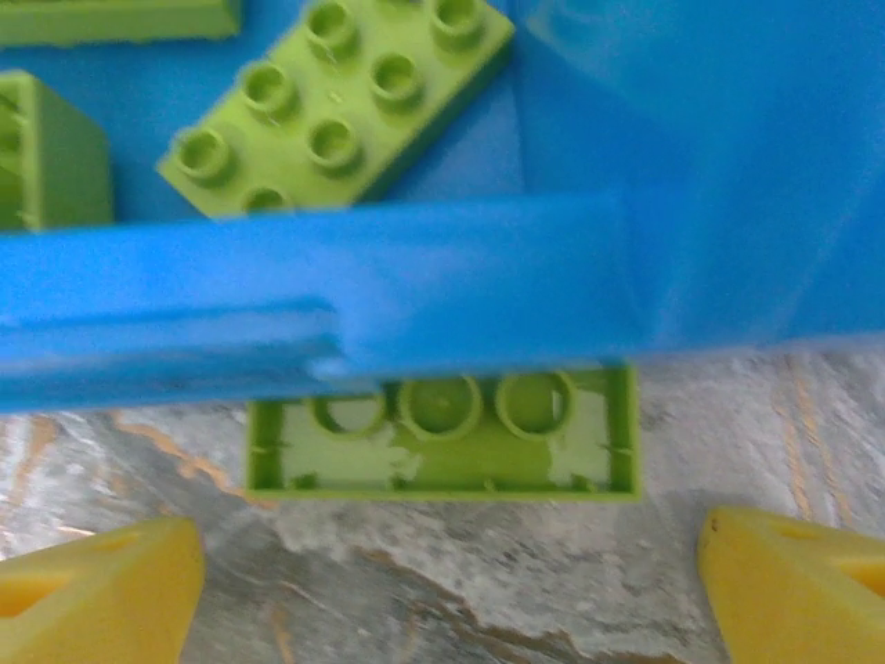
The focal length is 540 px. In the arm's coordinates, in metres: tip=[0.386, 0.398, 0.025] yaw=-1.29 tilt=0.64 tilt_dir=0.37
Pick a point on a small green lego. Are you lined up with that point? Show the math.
Small green lego: pixel (53, 148)
Spot straight below the gripper: (452, 532)
Gap right in the image: about -0.065 m
Gap up in the image: about 0.066 m
Image right, in the arm's axes = (cos(yaw), sin(yaw)) = (cos(-1.29), sin(-1.29)) = (0.277, -0.961)
Image up, in the arm's axes = (-sin(yaw), cos(yaw)) = (0.961, 0.277)
Move = gap right * image right + gap up * image up = -0.065 * (0.277, -0.961) + 0.066 * (0.961, 0.277) = (0.045, 0.081) m
New position = tip + move = (0.386, 0.398) + (0.045, 0.081) = (0.431, 0.479) m
Length of the move = sqrt(0.045^2 + 0.081^2) = 0.093 m
Lined up (within 0.02 m)? 0.093 >= 0.02, so no
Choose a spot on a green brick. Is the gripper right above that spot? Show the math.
Green brick: pixel (321, 123)
Spot straight below the gripper: (452, 532)
Gap right in the image: about -0.020 m
Gap up in the image: about 0.071 m
Image right, in the arm's axes = (cos(yaw), sin(yaw)) = (cos(-1.29), sin(-1.29)) = (0.277, -0.961)
Image up, in the arm's axes = (-sin(yaw), cos(yaw)) = (0.961, 0.277)
Move = gap right * image right + gap up * image up = -0.020 * (0.277, -0.961) + 0.071 * (0.961, 0.277) = (0.063, 0.039) m
New position = tip + move = (0.386, 0.398) + (0.063, 0.039) = (0.449, 0.437) m
Length of the move = sqrt(0.063^2 + 0.039^2) = 0.074 m
Lined up (within 0.02 m)? 0.074 >= 0.02, so no
